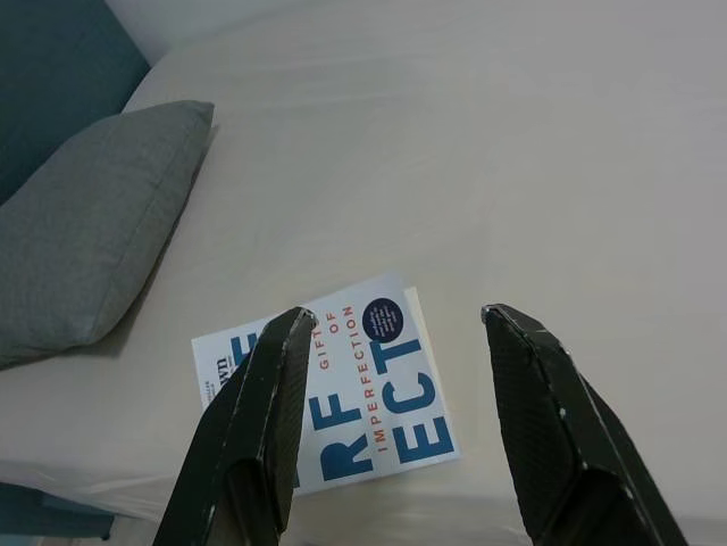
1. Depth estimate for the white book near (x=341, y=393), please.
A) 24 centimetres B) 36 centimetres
B
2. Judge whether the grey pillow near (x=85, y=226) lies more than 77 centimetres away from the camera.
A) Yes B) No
B
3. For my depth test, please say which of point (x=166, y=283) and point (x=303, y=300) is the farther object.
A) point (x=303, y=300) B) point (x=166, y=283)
B
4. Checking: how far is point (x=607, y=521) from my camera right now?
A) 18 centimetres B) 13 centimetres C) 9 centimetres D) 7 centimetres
D
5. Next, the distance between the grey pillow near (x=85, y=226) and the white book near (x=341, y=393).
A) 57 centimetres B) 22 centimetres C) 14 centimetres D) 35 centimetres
D
